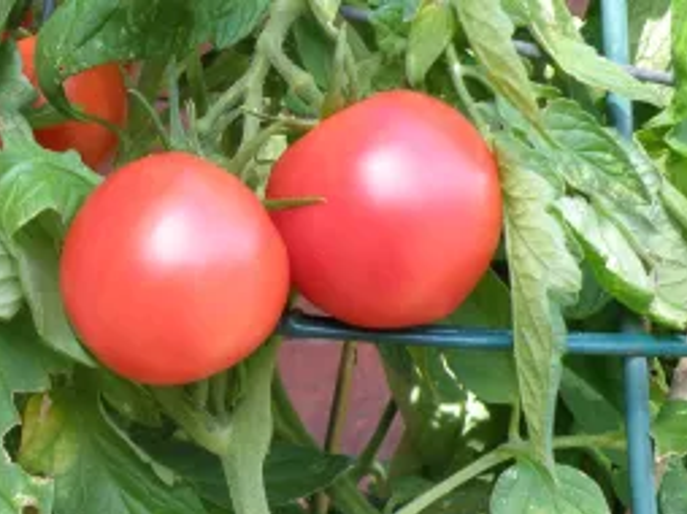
From the image, the width of the ripe red tomato at (390, 212) is estimated at 0.06 m.
The ripe red tomato at (390, 212) lies at roughly 0.53 m from the camera.
In the real scene, the ripe red tomato at (390, 212) and the green stem at (420, 504) are separated by 0.11 m, point to point.
